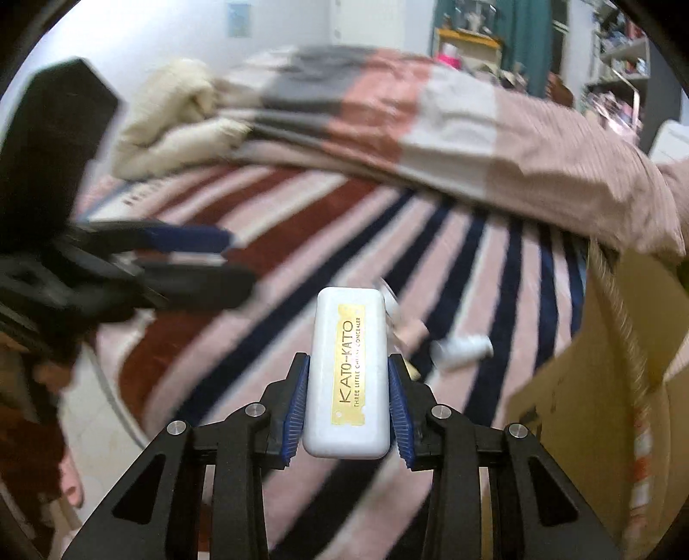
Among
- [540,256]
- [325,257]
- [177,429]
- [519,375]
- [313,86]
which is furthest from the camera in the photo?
[313,86]

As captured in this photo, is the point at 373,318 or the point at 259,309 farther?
the point at 259,309

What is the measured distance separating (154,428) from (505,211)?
636 millimetres

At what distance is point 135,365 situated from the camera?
0.210m

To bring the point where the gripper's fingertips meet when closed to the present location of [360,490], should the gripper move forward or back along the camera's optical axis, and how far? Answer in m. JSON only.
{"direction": "forward", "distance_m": 0.029}

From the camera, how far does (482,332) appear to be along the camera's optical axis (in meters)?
0.258

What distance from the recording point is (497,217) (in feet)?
1.422

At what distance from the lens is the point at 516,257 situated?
0.351 meters

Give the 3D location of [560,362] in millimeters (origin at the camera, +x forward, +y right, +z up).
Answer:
(134, 151, -48)

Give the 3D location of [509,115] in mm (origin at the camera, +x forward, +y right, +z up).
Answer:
(348, 318, 342)

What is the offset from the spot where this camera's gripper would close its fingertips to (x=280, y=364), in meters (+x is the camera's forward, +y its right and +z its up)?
(0.099, -0.058, -0.027)

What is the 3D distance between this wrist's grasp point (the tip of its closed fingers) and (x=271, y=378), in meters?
0.117

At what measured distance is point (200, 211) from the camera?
39.4cm

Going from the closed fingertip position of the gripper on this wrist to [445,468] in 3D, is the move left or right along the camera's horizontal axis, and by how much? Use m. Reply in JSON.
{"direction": "right", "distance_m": 0.025}

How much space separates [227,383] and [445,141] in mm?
484

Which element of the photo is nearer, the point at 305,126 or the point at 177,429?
the point at 177,429

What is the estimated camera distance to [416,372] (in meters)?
0.227

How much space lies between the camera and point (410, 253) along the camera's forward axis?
34.0 cm

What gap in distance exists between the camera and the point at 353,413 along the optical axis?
0.301ft

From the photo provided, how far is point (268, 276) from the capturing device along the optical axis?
299 mm

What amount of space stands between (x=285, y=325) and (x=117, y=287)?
0.198 m

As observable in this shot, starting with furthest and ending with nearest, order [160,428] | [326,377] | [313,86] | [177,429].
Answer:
[313,86] > [160,428] > [326,377] > [177,429]

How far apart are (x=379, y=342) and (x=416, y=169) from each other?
42.8cm

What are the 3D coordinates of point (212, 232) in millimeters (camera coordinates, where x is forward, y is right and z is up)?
(157, -86, 40)

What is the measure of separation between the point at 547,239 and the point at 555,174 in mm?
140

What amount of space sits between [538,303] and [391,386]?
0.309 metres
